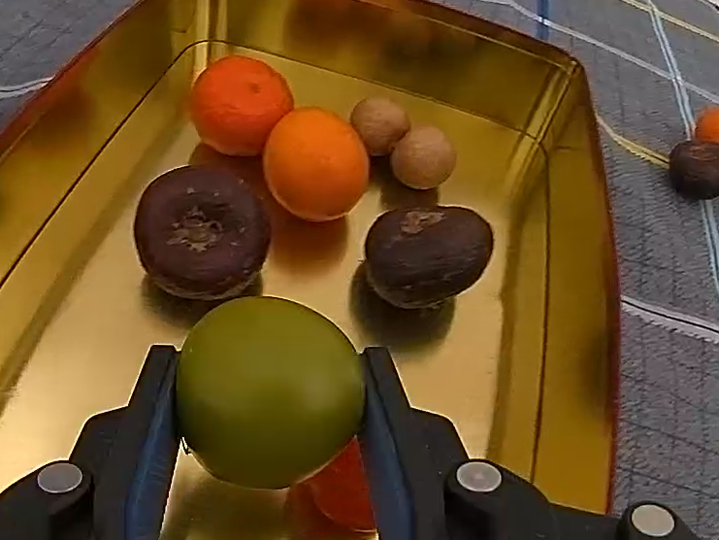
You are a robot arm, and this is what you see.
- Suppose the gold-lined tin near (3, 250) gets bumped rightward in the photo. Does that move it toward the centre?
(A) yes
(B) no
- (A)
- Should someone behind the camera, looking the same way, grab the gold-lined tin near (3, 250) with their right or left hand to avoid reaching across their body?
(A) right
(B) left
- (B)
